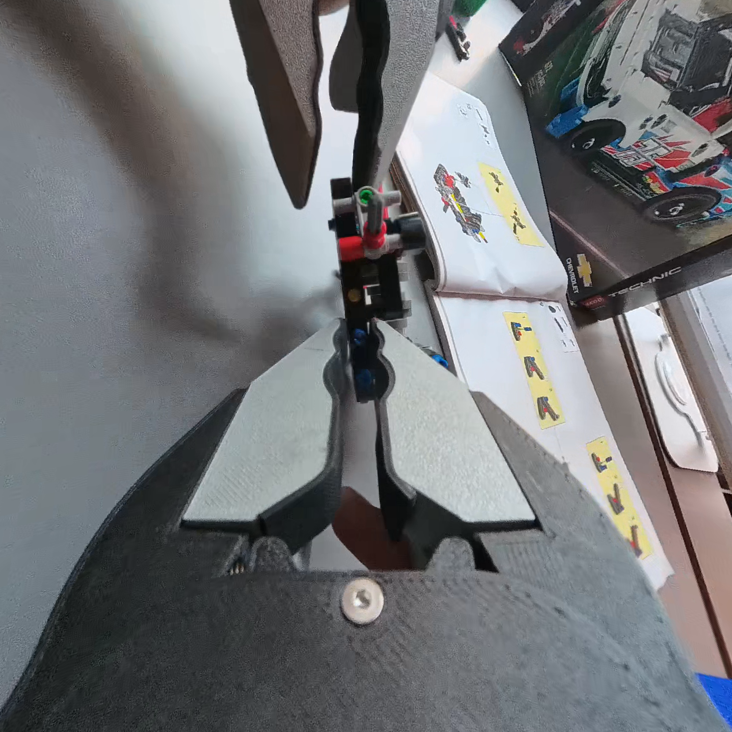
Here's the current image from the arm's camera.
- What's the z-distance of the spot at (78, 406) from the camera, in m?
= 0.129
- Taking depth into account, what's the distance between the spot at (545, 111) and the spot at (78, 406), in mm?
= 614
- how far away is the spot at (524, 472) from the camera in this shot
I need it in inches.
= 2.9
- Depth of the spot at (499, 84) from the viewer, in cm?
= 48.1
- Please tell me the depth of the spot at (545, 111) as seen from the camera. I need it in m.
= 0.479
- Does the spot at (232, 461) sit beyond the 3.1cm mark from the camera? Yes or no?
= yes
